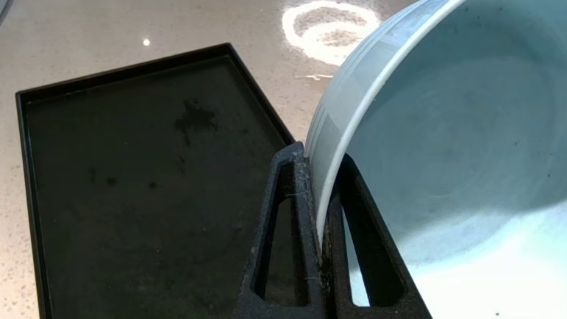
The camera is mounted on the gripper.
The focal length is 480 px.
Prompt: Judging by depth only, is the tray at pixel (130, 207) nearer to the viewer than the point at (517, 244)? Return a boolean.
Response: false

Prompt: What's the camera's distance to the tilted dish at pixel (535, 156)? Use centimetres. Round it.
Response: 21 centimetres

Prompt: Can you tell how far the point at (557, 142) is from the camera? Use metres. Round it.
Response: 0.20 metres

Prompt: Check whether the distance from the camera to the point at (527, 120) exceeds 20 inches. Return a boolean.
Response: false

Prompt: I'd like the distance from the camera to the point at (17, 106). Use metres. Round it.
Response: 0.48 metres

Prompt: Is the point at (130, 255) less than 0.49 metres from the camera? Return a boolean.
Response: true

